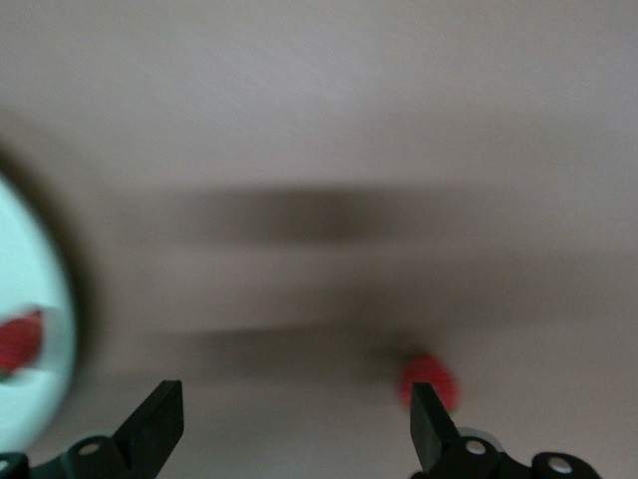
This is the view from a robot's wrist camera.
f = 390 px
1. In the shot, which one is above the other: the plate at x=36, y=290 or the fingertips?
The plate at x=36, y=290 appears above the fingertips in the shot.
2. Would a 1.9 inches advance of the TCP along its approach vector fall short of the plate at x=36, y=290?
No
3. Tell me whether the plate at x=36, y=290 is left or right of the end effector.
The answer is left.
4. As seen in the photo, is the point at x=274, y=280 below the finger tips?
No.
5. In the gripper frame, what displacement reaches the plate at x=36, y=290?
It's 5.3 inches to the left, 1.4 inches up and 1.2 inches forward.
